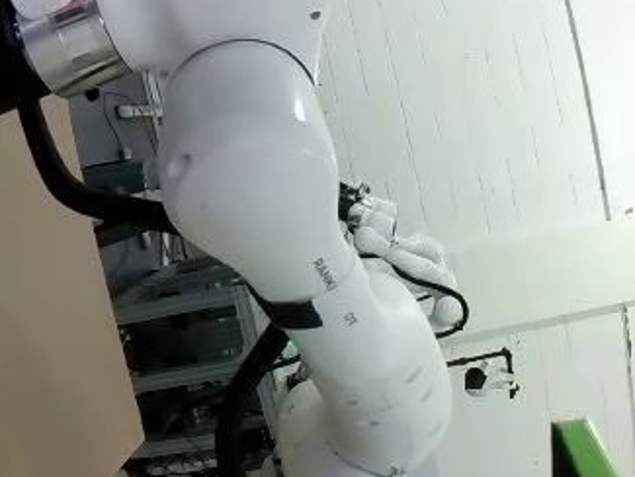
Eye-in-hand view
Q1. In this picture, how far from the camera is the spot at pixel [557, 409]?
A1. 381 cm

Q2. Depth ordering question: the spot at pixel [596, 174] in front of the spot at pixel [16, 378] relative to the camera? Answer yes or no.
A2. no

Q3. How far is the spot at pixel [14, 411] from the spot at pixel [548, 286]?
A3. 343 cm

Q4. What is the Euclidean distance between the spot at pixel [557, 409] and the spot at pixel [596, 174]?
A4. 134 cm

